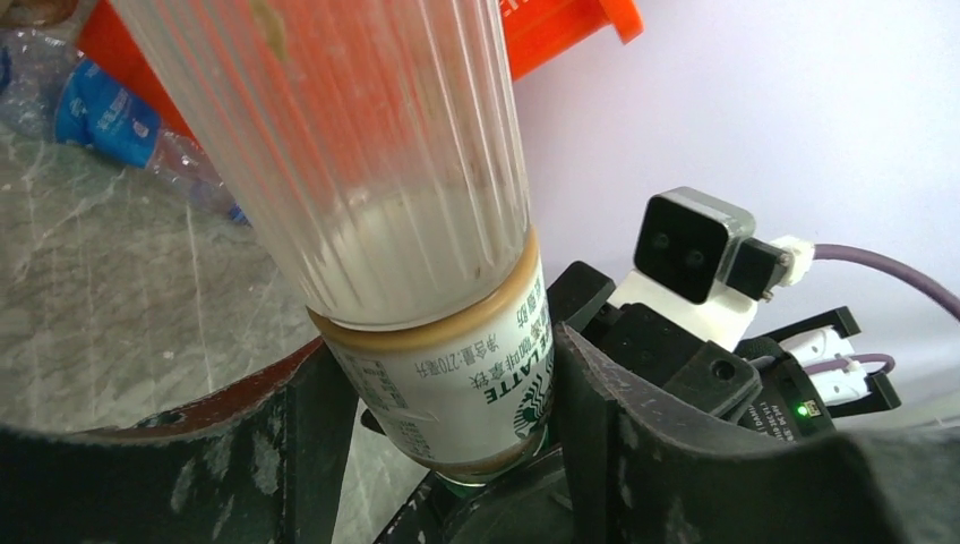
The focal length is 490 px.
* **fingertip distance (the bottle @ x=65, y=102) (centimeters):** 35.9
